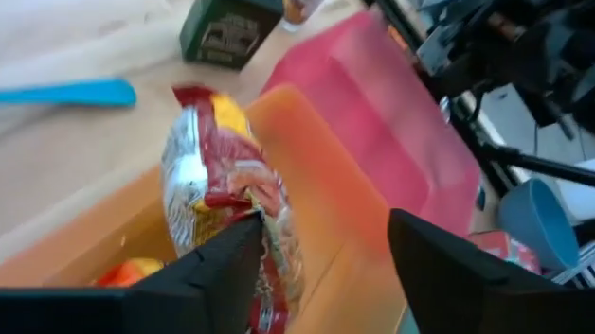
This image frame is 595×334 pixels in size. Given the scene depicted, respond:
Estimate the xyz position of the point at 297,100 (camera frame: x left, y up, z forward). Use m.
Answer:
(0.000, 0.051, 0.238)

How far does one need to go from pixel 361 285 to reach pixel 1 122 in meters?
0.29

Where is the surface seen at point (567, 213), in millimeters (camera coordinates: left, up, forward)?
(-493, -85, 553)

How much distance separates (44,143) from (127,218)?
67 mm

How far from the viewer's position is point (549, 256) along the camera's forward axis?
446mm

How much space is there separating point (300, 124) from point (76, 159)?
0.16m

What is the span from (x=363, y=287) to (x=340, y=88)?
0.23 meters

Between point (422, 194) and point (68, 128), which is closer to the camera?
point (68, 128)

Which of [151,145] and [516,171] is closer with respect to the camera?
[151,145]

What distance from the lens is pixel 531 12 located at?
315mm

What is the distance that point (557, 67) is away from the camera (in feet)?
0.93

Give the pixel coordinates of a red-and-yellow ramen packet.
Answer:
[220,203]

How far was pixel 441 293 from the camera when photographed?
0.07 m

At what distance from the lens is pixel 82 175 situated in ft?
0.63

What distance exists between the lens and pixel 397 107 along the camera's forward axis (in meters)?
0.41

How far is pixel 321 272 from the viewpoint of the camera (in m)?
0.27

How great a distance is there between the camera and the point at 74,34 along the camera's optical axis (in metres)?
0.22
